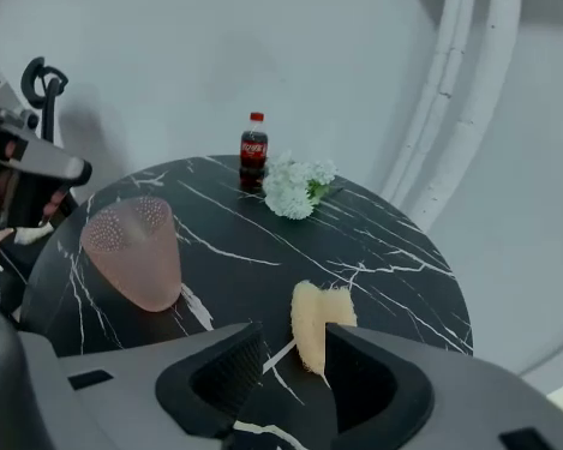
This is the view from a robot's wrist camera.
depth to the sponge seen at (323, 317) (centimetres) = 15.8
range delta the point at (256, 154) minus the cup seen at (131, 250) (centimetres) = 28.4
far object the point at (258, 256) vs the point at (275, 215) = point at (275, 215)
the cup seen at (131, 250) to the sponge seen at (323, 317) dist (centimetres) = 17.0
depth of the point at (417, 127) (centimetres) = 47.7
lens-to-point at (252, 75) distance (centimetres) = 60.3
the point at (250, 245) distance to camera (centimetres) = 26.6
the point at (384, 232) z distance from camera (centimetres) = 35.6
